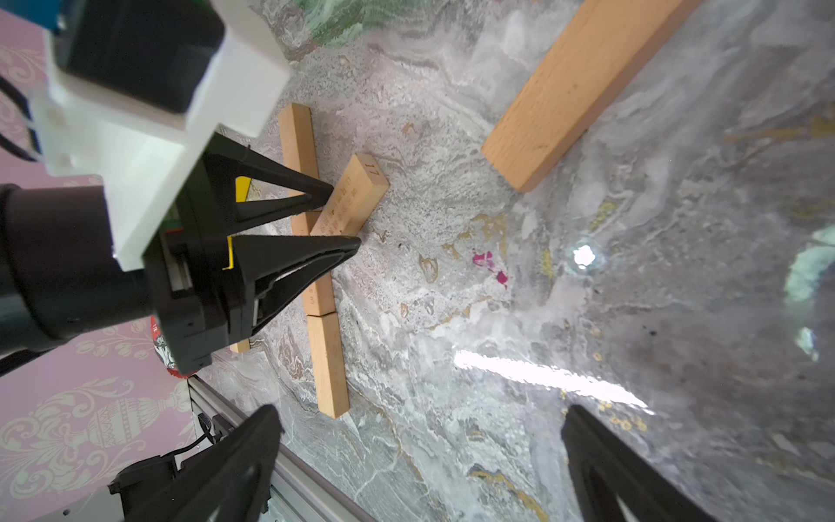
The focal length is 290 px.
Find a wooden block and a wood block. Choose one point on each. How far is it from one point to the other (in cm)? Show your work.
Wooden block: at (616, 33), depth: about 9.0 cm
Wood block: at (361, 189), depth: about 17.5 cm
Gap in the image plane: about 9.9 cm
Depth gap = 17.5 - 9.0 = 8.5 cm
Total distance = sqrt(gap in the image plane^2 + depth gap^2) = sqrt(9.9^2 + 8.5^2) = 13.0 cm
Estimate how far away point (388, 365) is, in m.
0.201
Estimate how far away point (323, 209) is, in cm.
22.5
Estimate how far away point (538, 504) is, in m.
0.141
